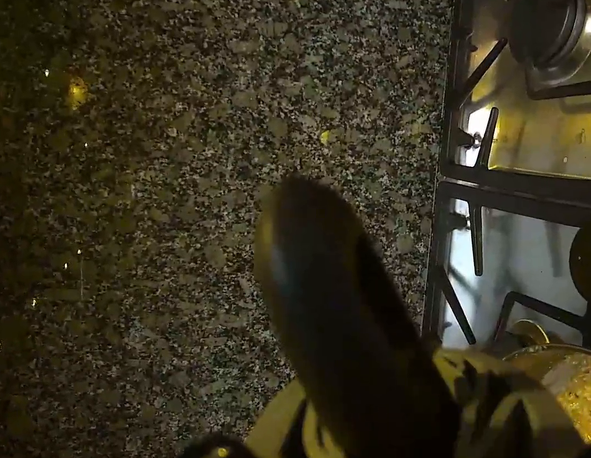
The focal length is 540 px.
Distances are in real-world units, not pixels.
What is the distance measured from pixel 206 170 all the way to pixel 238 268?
0.10 metres

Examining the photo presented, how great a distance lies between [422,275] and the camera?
0.61 meters

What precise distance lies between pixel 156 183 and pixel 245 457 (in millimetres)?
483

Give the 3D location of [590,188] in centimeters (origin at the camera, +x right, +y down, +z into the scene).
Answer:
(19.4, -2.7, 33.0)

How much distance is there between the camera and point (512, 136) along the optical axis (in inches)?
16.95

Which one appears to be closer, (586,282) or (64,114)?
(586,282)

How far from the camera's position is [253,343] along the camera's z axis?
58.4cm

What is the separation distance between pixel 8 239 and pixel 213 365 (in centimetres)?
22.8

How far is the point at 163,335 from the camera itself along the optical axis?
0.56m

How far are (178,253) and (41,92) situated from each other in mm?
193

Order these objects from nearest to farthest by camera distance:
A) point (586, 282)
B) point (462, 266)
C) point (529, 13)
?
point (586, 282) < point (529, 13) < point (462, 266)

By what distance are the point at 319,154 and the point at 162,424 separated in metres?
0.32

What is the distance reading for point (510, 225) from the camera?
429 millimetres

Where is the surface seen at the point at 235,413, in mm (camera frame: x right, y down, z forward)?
(-66, 194, 589)

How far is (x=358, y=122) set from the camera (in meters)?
0.58

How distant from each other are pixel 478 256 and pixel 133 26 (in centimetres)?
38.6

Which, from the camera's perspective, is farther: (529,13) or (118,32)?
(118,32)

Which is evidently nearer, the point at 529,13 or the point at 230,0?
the point at 529,13

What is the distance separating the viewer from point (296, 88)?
56.0cm

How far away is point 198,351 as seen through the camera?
22.54 inches

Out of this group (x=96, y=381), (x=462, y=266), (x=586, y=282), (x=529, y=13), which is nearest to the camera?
(x=586, y=282)

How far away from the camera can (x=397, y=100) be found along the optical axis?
584 millimetres

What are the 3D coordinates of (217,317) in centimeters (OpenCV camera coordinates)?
(-8.1, 9.0, 57.2)
